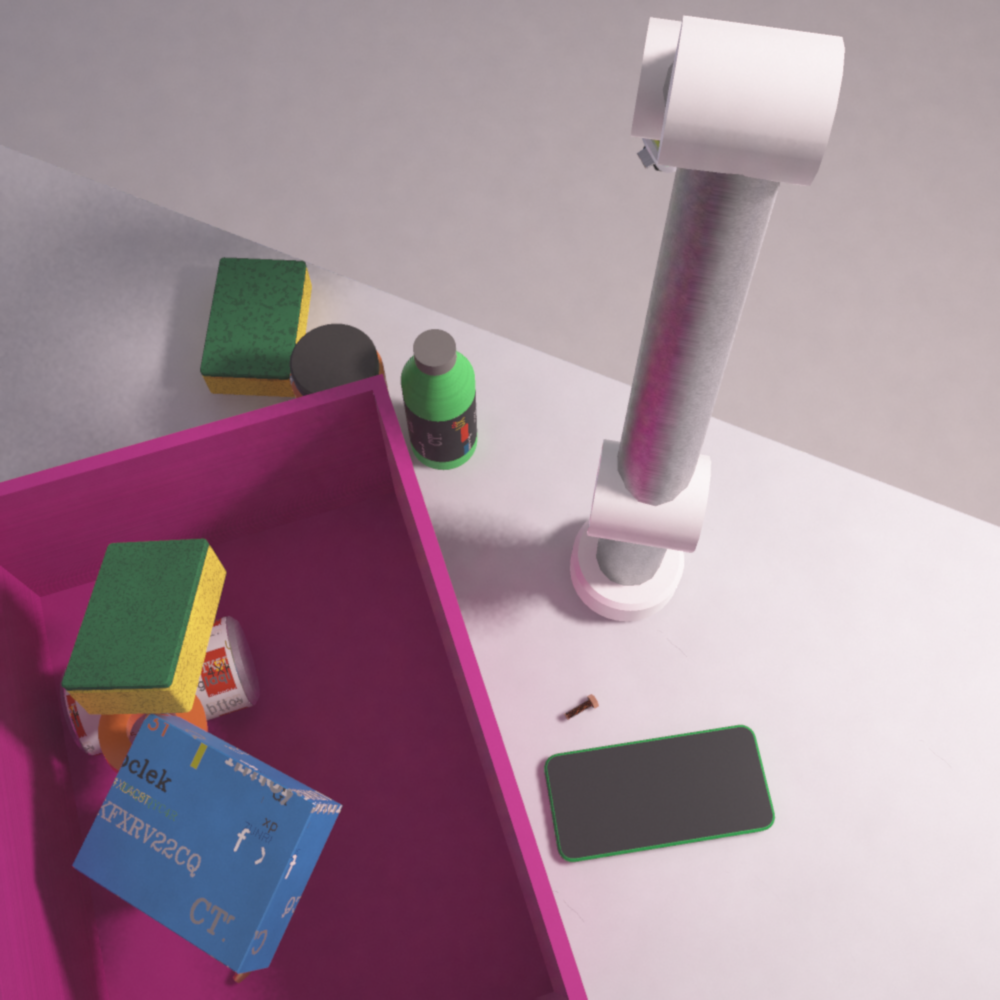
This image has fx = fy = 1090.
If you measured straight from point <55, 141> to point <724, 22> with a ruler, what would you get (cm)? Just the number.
172.4
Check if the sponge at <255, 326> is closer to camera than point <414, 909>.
no
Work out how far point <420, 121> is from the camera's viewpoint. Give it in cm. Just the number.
191.7
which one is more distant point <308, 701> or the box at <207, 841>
point <308, 701>
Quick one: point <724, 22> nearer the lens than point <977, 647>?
yes
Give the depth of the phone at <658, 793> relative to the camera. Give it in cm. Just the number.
76.7
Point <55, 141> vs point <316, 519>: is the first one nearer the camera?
no
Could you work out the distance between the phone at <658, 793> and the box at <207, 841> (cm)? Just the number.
31.6
